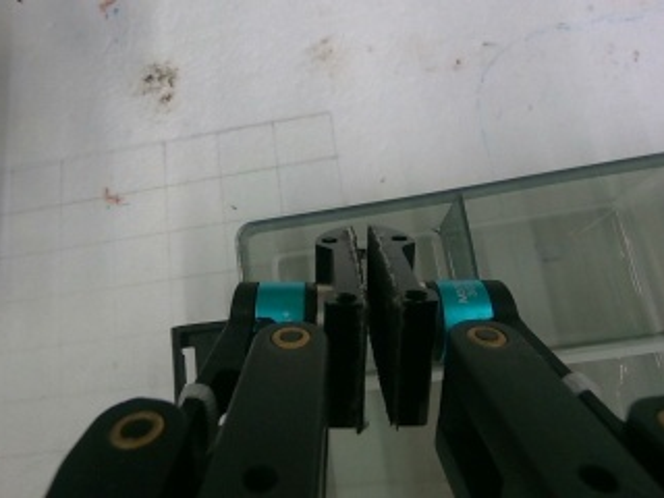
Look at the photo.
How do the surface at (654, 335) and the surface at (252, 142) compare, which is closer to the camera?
surface at (654, 335)
